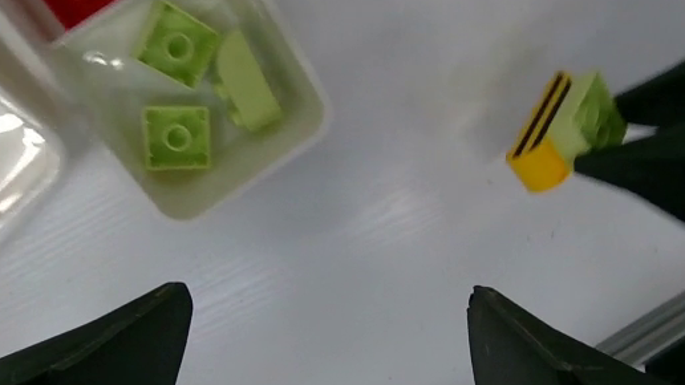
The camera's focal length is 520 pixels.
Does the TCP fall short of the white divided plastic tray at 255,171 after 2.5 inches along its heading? yes
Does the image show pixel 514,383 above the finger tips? no
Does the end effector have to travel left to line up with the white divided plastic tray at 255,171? yes
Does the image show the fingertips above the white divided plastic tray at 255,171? no
